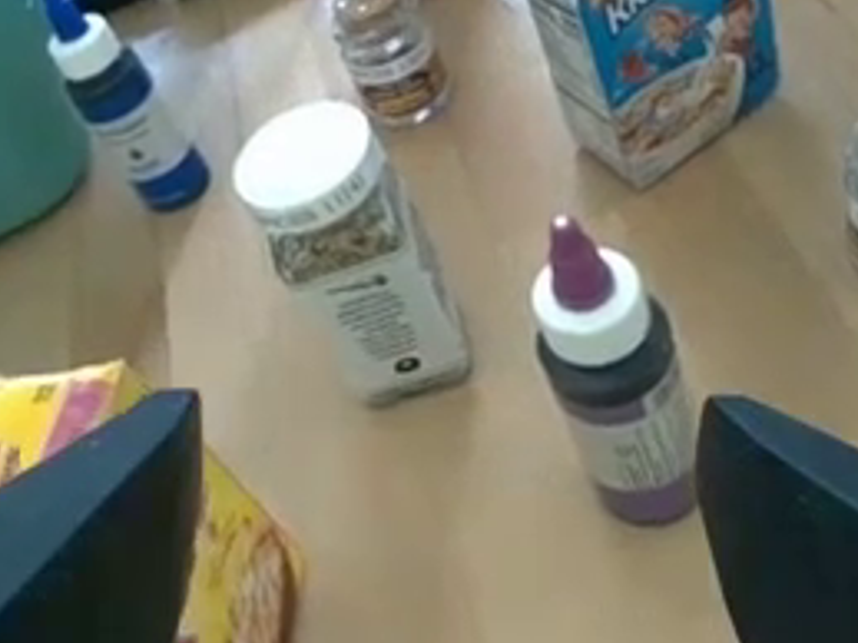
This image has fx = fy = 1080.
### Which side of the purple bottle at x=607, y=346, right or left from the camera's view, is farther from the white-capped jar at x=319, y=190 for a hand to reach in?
right

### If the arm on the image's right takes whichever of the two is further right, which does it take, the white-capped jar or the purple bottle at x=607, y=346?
the purple bottle

